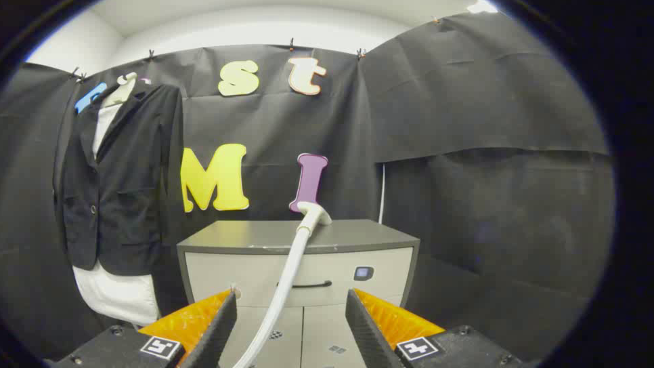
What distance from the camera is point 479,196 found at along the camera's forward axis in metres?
0.584

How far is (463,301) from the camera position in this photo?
56.3 centimetres

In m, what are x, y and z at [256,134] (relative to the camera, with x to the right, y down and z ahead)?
(-0.296, -0.252, 0.888)

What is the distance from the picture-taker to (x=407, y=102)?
789 millimetres

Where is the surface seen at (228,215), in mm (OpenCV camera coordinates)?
(-412, 148, 841)

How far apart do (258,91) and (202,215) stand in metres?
0.691

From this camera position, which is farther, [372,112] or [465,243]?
[372,112]

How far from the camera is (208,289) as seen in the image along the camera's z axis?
0.342 metres

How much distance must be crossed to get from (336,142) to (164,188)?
74.3 cm

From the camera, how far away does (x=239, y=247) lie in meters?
0.362

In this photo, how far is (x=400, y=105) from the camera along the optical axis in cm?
82.0

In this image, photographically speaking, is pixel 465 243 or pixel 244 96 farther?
pixel 244 96

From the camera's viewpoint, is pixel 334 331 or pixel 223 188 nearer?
pixel 334 331

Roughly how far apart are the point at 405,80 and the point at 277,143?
65.0 cm

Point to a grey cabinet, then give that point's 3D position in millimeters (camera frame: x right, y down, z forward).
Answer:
(300, 300), at (-46, 262, 371)

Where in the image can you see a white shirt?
(117,293)

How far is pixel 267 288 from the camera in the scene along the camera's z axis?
366mm

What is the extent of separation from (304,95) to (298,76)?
0.124 metres

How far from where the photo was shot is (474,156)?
596 millimetres
